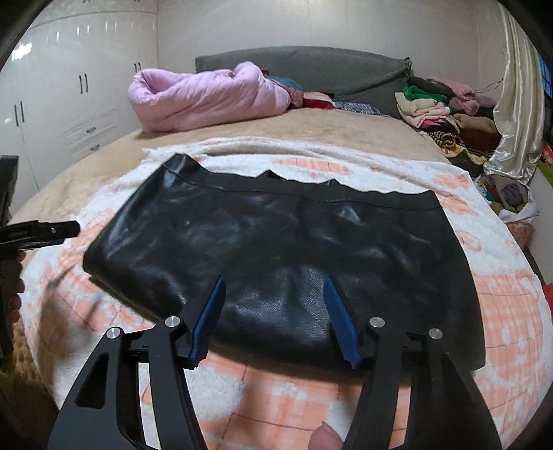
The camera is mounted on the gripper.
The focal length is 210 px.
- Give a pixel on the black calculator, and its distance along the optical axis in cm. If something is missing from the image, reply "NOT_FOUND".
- NOT_FOUND
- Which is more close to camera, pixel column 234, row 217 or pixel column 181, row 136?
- Pixel column 234, row 217.
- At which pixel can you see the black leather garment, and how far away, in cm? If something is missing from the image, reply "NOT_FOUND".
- column 277, row 235, 21.5 cm
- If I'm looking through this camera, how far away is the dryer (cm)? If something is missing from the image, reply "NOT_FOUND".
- NOT_FOUND
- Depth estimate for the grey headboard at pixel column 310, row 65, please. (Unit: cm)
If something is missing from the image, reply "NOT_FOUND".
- I'd say 145.2 cm.
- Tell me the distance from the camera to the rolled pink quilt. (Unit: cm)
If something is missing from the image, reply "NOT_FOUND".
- Roughly 81.5 cm.
